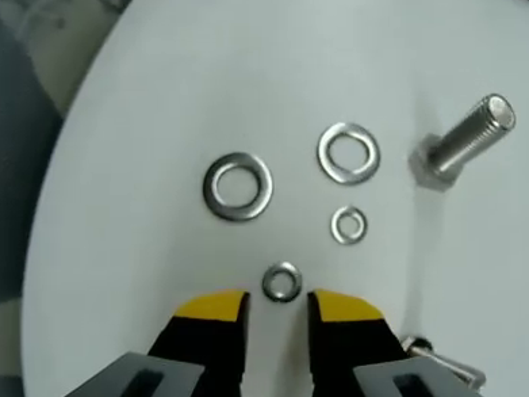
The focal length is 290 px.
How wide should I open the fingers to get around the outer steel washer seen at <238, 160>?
approx. 35 mm
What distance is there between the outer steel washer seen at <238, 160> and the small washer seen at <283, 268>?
approx. 60 mm
